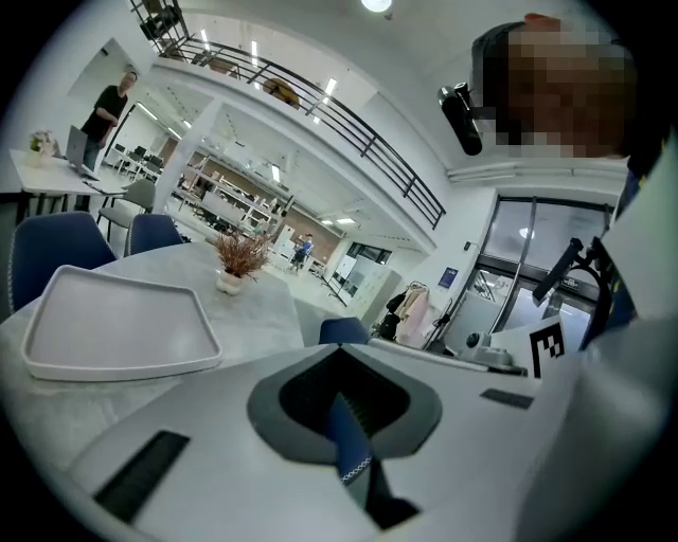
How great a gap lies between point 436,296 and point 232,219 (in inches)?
154.07

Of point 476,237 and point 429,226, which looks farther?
point 429,226

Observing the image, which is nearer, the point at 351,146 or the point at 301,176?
the point at 351,146

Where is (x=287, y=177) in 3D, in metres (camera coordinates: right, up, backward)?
(-1.350, 2.545, -4.112)

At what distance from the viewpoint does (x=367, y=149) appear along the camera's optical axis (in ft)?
8.377

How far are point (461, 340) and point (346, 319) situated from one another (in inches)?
116.17

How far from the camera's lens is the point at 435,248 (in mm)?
3439

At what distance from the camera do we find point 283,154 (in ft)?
10.008

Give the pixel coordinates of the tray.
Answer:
[111,329]

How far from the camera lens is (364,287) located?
4329 mm

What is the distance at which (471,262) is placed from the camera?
2.600 meters

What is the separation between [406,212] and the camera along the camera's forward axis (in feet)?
9.533

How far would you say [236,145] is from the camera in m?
1.753

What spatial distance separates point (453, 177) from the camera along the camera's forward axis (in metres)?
3.380

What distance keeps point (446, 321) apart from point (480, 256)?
158.3 cm

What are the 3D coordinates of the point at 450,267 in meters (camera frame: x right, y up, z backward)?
(2.399, -0.010, -2.918)

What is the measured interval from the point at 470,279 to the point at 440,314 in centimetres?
104.5

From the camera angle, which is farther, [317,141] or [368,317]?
[368,317]
